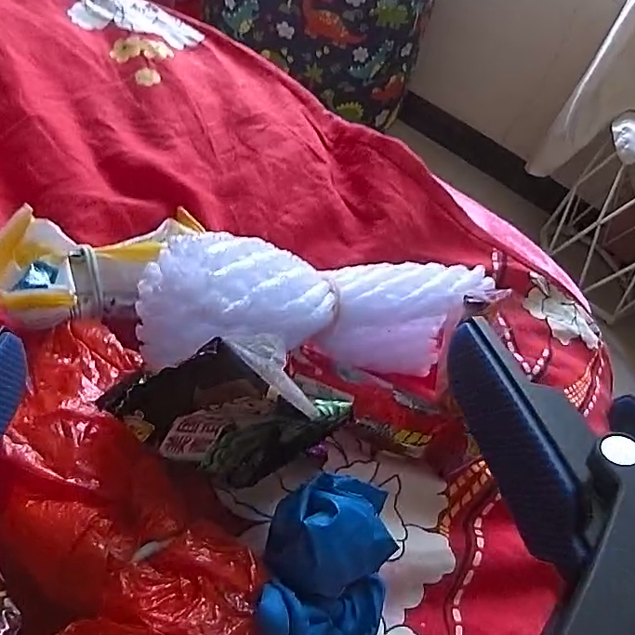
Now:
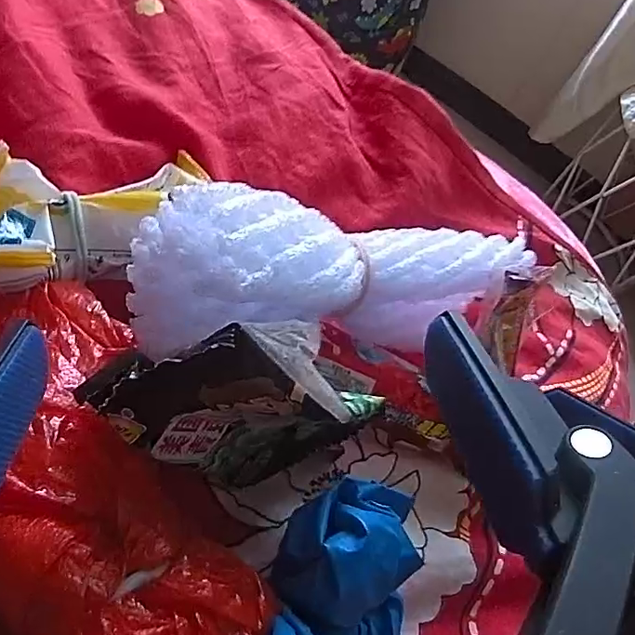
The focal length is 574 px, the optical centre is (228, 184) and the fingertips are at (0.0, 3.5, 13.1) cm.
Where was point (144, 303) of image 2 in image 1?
[150, 332]
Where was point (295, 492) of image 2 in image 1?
[286, 492]
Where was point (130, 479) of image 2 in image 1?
[143, 471]
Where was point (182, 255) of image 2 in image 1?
[178, 291]
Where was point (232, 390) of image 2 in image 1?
[219, 391]
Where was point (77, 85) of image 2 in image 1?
[86, 152]
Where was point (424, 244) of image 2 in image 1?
[388, 276]
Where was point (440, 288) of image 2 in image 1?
[403, 313]
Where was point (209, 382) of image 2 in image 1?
[200, 385]
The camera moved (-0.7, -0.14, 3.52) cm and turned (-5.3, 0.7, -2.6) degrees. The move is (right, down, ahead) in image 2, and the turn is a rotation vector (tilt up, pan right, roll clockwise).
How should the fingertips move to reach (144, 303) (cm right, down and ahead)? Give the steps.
Same point in image 1: (150, 332)
Lens distortion: too large to triangulate
Depth ≈ 14.0 cm
Right of the camera = (x − centre x) × depth ÷ focal length = (144 − 228) × 14.0 ÷ 574 = -2.0 cm
Down from the camera = (y − centre y) × depth ÷ focal length = (303 − 184) × 14.0 ÷ 574 = 2.9 cm
Offset = (right, down, depth) − fingertips = (-2.0, 2.9, 14.0) − (0.0, 3.5, 13.1) = (-2.0, -0.6, 0.9) cm
Between the fingers? maybe
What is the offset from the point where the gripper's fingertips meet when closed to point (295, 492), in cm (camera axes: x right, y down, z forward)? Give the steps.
Same point in image 1: (286, 492)
Lens distortion: too large to triangulate
Depth ≈ 16.2 cm
Right of the camera ≈ 2.1 cm
Down from the camera ≈ 9.8 cm
Offset = (right, down, depth) − fingertips = (2.1, 9.8, 16.2) − (0.0, 3.5, 13.1) = (2.1, 6.3, 3.1) cm
Between the fingers? no
